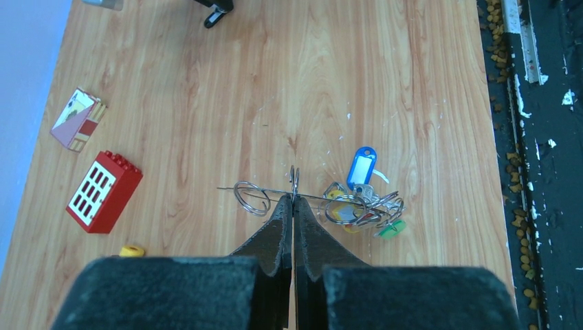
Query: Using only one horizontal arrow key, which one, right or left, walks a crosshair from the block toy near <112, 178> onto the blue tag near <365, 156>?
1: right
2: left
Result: 1: right
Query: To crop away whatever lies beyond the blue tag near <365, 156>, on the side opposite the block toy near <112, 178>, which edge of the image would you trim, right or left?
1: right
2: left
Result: 1: right
